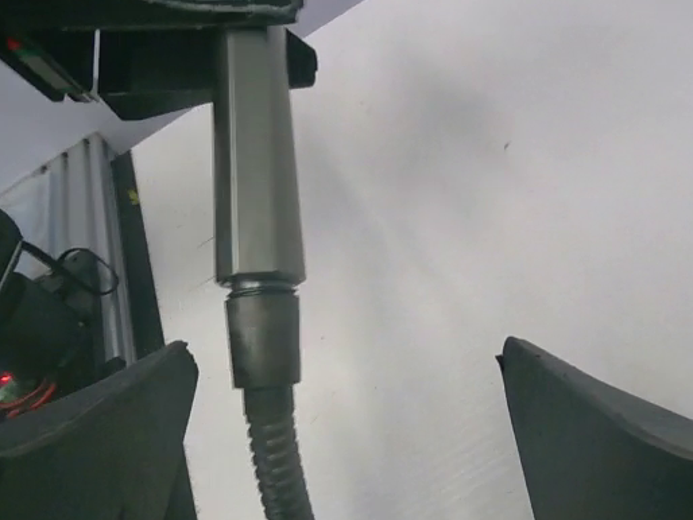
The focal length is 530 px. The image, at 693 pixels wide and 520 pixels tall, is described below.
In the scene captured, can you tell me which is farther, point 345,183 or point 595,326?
point 345,183

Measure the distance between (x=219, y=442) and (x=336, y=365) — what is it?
0.269 ft

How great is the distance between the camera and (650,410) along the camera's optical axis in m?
0.091

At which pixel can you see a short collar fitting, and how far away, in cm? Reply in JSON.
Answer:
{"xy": [262, 338], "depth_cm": 14.7}

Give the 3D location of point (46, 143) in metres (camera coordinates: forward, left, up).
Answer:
(0.626, 0.354, 0.138)

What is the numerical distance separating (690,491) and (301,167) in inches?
14.86

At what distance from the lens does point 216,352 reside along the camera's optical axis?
34.1 centimetres

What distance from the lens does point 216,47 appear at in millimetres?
161

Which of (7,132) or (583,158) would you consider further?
(7,132)

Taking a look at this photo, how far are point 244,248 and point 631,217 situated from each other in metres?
0.231

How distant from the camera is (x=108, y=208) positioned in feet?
1.660

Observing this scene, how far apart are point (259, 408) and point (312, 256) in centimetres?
21.7

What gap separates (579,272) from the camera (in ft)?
0.910

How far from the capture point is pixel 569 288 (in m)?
0.274

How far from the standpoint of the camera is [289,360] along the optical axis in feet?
0.492

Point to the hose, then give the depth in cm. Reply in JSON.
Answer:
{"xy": [286, 501], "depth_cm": 14.4}

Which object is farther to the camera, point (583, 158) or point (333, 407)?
point (583, 158)

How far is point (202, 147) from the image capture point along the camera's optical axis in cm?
49.0

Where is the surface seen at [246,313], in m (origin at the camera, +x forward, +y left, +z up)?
(0.148, 0.028, -0.015)
